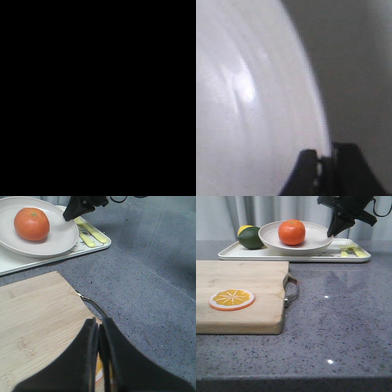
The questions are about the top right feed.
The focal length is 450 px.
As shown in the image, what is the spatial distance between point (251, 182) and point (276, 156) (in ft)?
0.05

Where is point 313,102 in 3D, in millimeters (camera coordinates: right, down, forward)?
(6, 1, 131)

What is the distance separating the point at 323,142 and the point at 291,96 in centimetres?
2.3

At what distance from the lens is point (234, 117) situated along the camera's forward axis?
15.9cm

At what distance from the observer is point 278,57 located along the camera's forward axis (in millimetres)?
140

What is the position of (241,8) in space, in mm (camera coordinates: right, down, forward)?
(-16, -28, 142)

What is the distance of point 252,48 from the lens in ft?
0.48

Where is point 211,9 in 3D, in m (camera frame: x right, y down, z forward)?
(-0.027, -0.030, 0.150)

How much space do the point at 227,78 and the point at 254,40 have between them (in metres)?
0.02

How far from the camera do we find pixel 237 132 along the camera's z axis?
159 millimetres

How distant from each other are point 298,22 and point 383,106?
4.9cm

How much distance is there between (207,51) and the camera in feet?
0.52

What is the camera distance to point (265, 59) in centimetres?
14.4

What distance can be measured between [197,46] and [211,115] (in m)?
0.03

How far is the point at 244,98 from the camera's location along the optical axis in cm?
15.4

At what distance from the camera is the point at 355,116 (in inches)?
6.63

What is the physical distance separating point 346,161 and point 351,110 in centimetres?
6.7

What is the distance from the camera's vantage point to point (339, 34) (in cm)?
17.4
